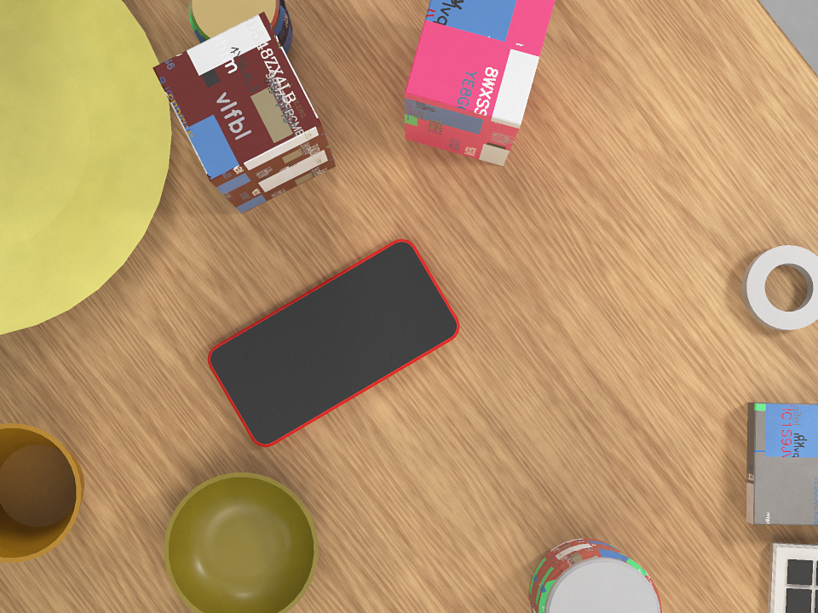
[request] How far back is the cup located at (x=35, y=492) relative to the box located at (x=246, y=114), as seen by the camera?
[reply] 0.6 feet.
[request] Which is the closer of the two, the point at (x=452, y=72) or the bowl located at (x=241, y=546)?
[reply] The point at (x=452, y=72).
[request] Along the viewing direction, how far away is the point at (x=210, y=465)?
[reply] 4.2 feet.
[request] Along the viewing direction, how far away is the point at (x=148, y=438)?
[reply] 4.2 feet.
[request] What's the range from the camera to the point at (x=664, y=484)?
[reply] 4.2 feet.
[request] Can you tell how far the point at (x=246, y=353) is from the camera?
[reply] 4.2 feet.
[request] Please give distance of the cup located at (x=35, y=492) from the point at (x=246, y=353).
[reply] 0.5 feet.
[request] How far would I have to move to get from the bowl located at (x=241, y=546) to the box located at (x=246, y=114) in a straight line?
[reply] 1.1 feet.
